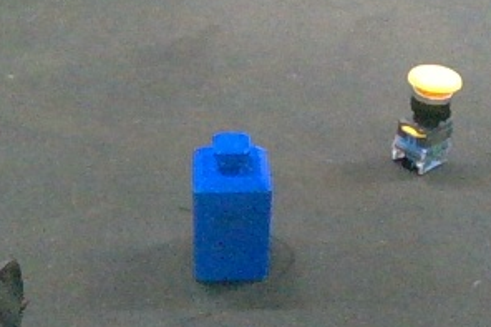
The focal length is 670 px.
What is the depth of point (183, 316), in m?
0.40
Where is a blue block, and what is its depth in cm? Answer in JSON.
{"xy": [229, 170], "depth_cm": 39.2}
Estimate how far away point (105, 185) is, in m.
0.51
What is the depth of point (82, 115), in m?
0.60
